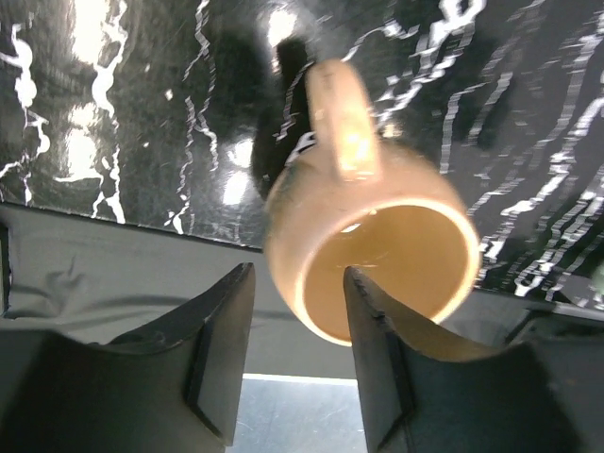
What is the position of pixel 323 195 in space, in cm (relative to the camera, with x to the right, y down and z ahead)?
(0.8, -1.4, 14.9)

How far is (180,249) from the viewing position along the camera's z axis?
23.4 centimetres

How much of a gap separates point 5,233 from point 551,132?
1.130 feet

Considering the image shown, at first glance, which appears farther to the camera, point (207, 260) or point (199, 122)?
point (207, 260)

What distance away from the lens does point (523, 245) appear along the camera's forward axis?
0.30 metres

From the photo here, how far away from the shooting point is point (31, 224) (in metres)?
0.21

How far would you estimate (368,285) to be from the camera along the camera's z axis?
120 mm

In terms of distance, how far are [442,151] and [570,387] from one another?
224mm

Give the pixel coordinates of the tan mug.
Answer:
[377,217]

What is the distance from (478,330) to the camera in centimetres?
34.2

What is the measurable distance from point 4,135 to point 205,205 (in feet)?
0.34

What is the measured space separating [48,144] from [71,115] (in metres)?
0.02

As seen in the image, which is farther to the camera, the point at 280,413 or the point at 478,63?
the point at 280,413

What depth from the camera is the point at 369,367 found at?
3.96 inches

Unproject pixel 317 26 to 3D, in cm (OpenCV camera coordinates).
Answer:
(0.7, -10.2, 18.3)

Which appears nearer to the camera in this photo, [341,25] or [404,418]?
[404,418]

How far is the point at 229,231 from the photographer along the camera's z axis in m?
0.24

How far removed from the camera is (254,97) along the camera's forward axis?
0.641 ft
